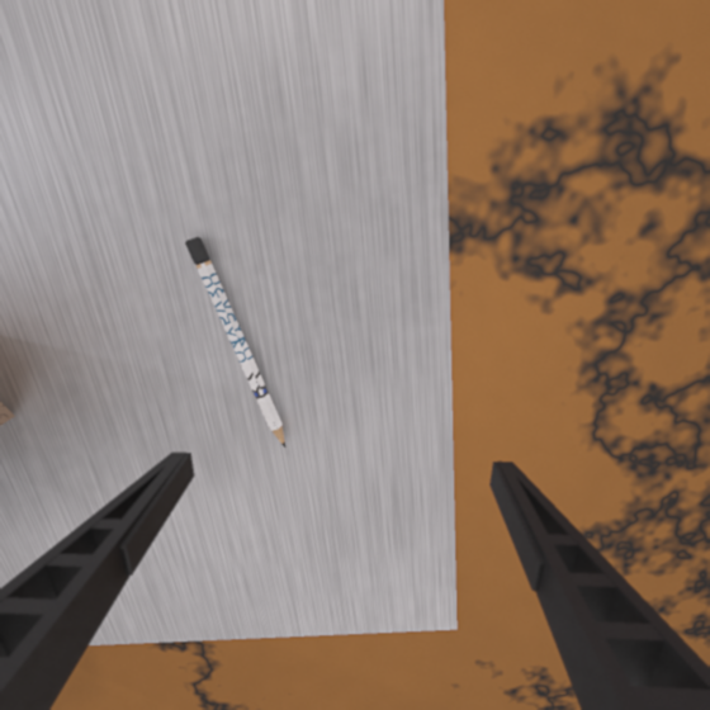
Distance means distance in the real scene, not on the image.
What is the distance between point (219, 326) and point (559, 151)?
0.568ft

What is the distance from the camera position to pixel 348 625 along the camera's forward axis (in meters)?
0.29

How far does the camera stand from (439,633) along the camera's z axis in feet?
0.94

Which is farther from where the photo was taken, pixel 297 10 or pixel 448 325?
pixel 448 325

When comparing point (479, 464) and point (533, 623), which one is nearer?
point (479, 464)

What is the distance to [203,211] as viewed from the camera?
0.636ft

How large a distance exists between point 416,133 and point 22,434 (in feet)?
0.85

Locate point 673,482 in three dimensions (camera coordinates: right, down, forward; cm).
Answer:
(17.8, 7.1, 23.9)

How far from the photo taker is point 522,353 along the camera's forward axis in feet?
0.70

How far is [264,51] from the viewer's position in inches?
6.75

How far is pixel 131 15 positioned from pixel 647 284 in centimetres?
24.9

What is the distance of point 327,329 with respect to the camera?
212 millimetres

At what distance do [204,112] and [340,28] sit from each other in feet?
0.21

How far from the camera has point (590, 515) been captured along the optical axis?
24.9 centimetres

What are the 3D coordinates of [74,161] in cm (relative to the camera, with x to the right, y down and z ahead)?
(-12.3, -8.5, 18.8)

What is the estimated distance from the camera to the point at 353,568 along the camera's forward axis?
0.27m

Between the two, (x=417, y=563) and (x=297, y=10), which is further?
(x=417, y=563)
